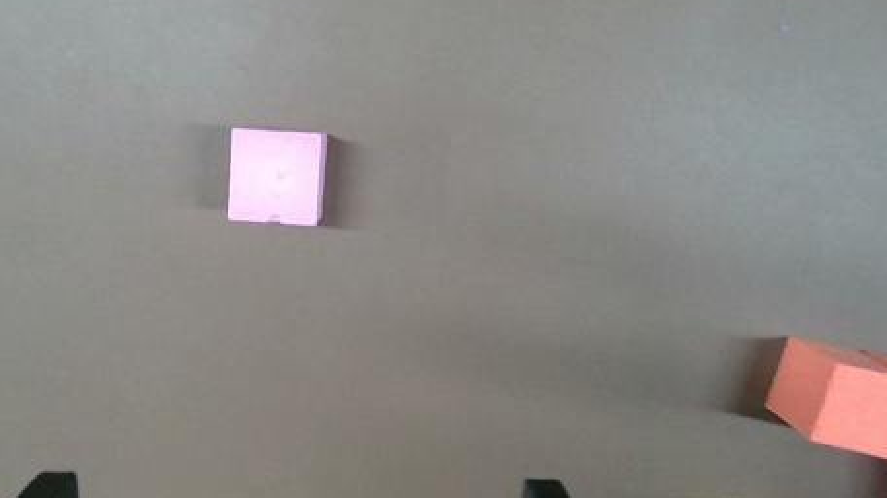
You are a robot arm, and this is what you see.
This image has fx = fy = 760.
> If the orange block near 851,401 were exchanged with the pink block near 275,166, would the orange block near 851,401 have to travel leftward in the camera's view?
yes
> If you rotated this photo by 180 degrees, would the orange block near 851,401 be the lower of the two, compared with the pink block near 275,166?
no
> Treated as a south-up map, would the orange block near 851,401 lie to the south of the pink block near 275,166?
no
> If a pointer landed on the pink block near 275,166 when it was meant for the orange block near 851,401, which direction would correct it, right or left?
right
